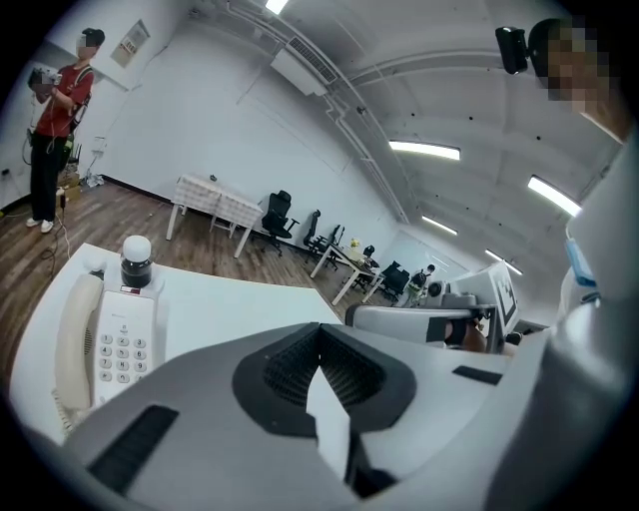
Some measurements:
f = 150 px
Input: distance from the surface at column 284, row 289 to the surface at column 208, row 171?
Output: 2.55m
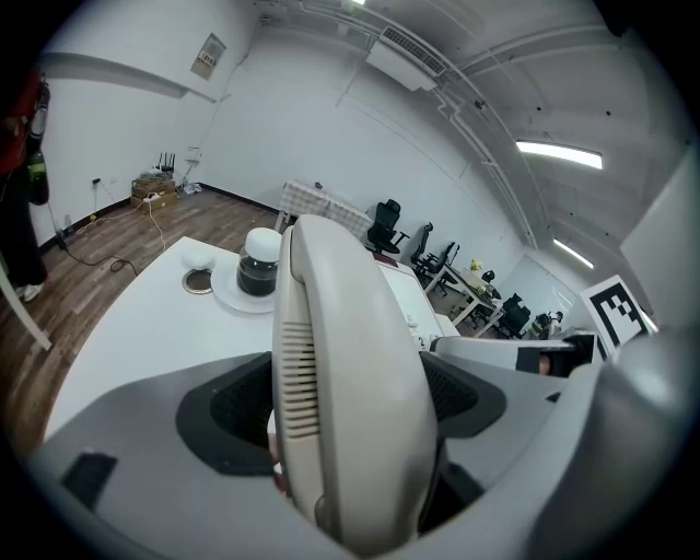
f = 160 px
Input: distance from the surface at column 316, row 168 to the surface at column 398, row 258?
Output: 2.30m
